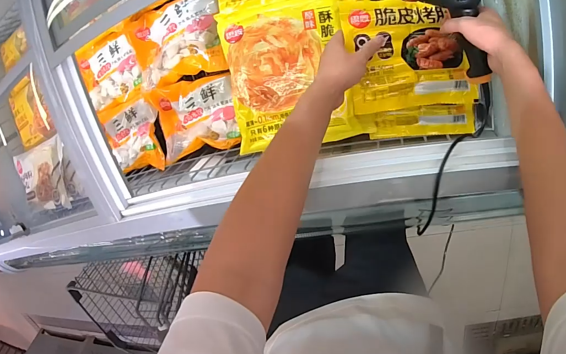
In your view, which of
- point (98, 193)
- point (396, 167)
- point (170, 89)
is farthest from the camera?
point (170, 89)

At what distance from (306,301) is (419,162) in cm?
32.1

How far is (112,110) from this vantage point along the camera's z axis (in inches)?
35.52

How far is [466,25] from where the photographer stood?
0.344 m

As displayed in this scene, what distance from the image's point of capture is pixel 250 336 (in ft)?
0.740

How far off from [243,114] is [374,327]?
1.433 ft

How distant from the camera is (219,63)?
2.577ft

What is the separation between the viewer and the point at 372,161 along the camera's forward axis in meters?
0.394

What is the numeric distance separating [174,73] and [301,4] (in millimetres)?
392

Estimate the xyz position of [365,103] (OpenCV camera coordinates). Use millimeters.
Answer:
(117, -110, 477)

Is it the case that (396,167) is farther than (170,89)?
No

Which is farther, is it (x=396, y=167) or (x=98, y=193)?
(x=98, y=193)

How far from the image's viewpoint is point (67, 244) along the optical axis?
0.707 m

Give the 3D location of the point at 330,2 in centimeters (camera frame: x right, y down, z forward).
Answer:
(7.1, -31.1, 53.6)

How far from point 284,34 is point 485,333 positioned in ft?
6.442

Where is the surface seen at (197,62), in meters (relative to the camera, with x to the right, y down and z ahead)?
(-0.218, -0.288, 0.794)

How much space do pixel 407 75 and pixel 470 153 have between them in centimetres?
16.7

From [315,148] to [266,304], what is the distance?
0.174m

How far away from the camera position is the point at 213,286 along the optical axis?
0.266 m

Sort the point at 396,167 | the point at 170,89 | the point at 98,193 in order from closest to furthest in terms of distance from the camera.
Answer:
the point at 396,167 → the point at 98,193 → the point at 170,89

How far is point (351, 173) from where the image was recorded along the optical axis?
0.394 meters

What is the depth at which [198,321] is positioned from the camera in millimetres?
223
